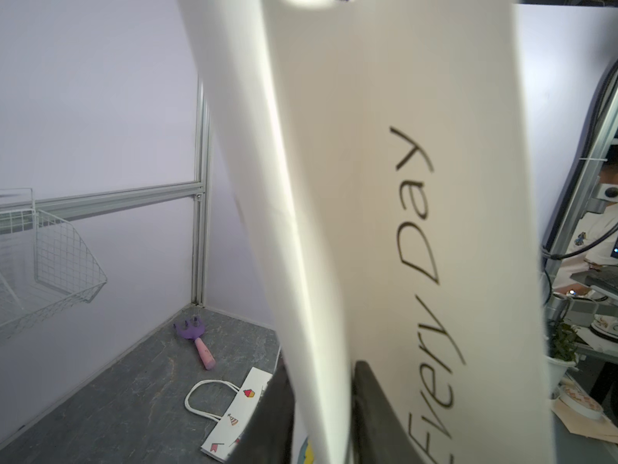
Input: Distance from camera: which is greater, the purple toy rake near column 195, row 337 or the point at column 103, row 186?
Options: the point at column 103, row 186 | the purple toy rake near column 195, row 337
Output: the purple toy rake near column 195, row 337
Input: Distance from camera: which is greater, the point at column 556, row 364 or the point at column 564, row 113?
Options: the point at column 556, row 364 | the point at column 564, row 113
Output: the point at column 556, row 364
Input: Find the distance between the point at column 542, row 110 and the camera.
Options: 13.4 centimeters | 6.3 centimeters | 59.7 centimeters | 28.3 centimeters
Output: 59.7 centimeters
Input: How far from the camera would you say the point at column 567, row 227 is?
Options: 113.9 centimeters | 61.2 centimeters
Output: 61.2 centimeters
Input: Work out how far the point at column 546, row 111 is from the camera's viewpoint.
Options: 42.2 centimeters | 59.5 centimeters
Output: 59.5 centimeters
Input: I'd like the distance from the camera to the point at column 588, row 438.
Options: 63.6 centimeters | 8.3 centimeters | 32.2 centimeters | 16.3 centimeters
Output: 63.6 centimeters
